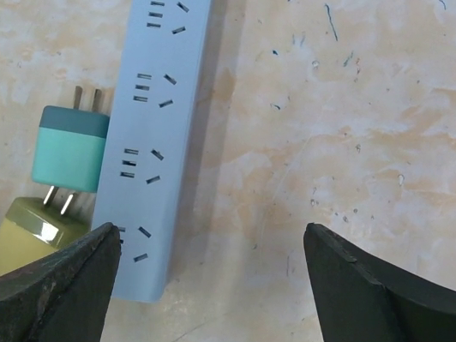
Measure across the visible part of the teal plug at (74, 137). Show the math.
True size ≈ 3.9 cm
Endpoints: (39, 131), (105, 143)
Size in the image = √((105 − 39)² + (143 − 131)²) = 67 px
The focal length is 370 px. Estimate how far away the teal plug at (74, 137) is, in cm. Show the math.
Distance = focal length × true size / size in the image = 370 × 3.9 / 67 = 21.5 cm
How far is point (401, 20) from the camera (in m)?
0.221
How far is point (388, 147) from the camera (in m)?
0.216
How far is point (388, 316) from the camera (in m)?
0.077
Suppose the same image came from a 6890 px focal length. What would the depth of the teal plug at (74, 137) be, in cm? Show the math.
Distance = focal length × true size / size in the image = 6890 × 3.9 / 67 = 401.1 cm
